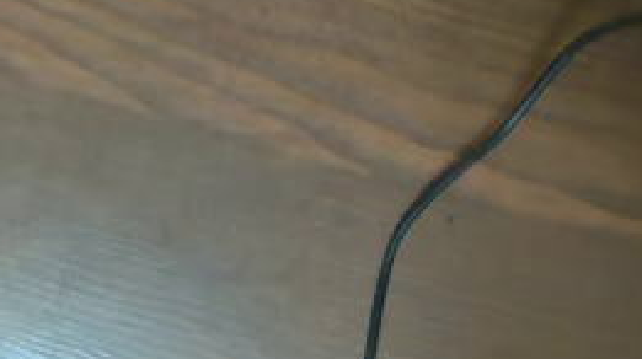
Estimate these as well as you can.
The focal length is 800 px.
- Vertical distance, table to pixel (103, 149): 0.0 in
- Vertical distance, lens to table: 14.8 in
